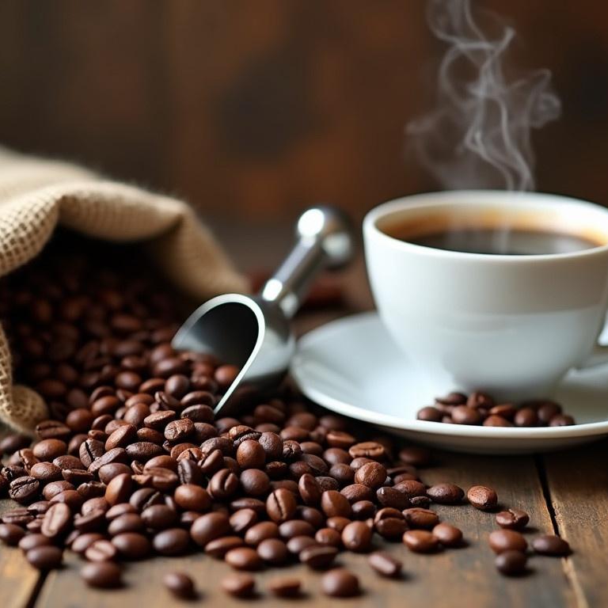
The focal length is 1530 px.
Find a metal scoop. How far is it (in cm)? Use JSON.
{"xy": [267, 310], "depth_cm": 55.9}
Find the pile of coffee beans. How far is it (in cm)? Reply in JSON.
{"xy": [492, 412], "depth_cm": 53.5}
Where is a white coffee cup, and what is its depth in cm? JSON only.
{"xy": [507, 290], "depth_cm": 52.6}
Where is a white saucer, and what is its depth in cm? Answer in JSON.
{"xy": [400, 390], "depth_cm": 57.8}
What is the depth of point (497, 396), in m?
0.556
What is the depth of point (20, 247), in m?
0.549
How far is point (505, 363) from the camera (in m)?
0.544
